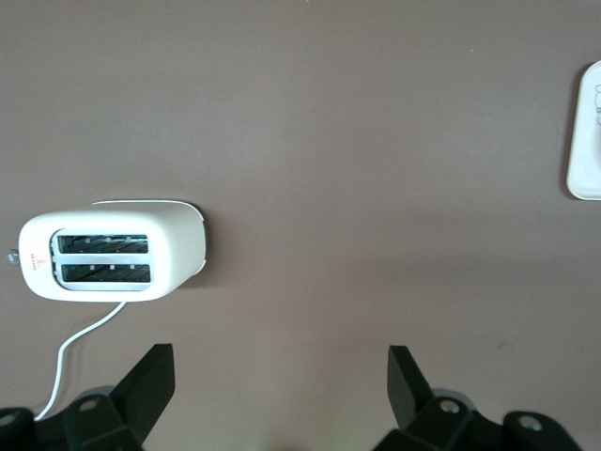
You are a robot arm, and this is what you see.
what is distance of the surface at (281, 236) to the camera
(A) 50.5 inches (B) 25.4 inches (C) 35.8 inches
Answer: (B) 25.4 inches
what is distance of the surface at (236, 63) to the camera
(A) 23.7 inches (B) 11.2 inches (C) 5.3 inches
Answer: (A) 23.7 inches
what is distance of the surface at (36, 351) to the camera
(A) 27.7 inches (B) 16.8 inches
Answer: (A) 27.7 inches
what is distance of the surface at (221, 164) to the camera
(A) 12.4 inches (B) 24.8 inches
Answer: (B) 24.8 inches
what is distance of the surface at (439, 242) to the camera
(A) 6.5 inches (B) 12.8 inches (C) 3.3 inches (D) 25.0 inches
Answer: (D) 25.0 inches
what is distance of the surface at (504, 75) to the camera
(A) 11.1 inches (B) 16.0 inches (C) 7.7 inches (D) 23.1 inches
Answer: (D) 23.1 inches
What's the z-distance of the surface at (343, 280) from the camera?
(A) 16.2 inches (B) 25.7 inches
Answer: (B) 25.7 inches
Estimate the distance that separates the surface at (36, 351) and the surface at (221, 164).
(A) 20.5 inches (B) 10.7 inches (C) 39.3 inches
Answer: (A) 20.5 inches
